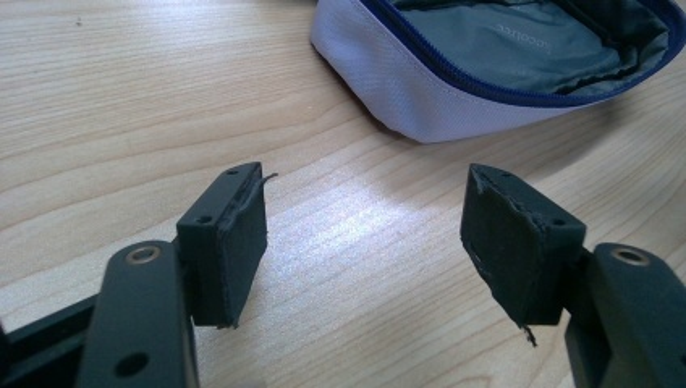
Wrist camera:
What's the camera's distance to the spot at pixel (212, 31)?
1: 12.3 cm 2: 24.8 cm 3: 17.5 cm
3
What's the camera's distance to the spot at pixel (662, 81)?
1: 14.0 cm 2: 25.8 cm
2
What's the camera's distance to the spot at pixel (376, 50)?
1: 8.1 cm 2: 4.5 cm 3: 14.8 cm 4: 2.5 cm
3
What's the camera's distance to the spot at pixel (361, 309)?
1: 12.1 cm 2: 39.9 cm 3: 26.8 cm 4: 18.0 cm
1
